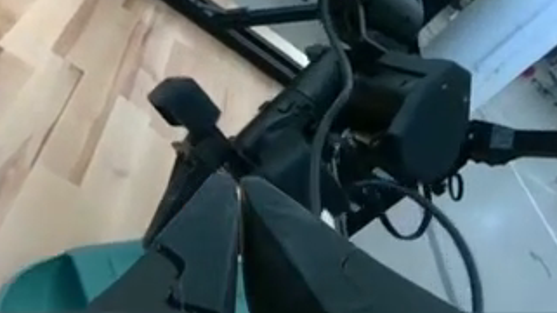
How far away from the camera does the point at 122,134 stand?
55.1cm

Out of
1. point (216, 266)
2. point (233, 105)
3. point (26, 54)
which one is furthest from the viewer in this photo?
point (233, 105)

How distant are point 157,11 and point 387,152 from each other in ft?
1.72

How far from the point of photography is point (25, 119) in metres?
0.46

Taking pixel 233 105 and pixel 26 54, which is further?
pixel 233 105

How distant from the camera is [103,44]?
628mm

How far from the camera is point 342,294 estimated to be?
6.6 cm

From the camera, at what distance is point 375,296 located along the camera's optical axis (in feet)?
0.22

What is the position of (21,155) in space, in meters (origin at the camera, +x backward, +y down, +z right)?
(-0.434, 0.000, -0.209)

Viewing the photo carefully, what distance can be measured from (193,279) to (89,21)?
63.4cm

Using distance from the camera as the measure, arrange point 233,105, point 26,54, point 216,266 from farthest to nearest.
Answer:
point 233,105, point 26,54, point 216,266

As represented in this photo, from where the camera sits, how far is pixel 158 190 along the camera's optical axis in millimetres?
539

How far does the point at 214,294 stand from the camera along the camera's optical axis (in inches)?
2.49

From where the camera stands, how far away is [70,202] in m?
0.44

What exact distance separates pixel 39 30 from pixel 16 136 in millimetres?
169

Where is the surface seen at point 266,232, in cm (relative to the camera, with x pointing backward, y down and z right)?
(-8.3, 1.1, -0.2)

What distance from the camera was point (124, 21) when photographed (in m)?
0.69

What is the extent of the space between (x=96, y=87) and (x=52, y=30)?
3.35 inches

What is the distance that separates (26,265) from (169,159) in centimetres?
23.7

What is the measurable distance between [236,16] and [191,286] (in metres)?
0.83

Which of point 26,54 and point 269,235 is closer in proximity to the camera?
point 269,235

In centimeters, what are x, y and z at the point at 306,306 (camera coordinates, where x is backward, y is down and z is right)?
(-6.8, 1.7, 0.3)
